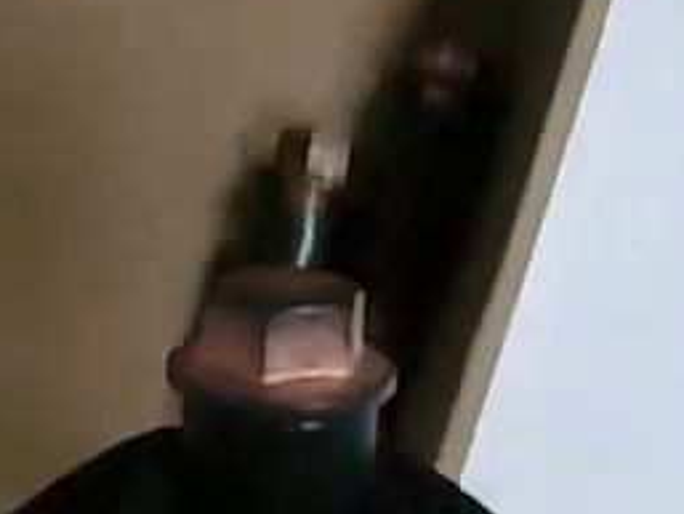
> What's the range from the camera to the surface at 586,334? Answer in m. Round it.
0.24 meters.
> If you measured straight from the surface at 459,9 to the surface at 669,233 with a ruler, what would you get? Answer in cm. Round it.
6 centimeters.
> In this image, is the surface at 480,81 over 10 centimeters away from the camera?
Yes.
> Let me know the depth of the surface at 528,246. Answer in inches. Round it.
7 inches.
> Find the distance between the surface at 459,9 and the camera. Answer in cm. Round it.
25 centimeters.
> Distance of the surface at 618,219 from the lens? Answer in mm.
244 millimeters.
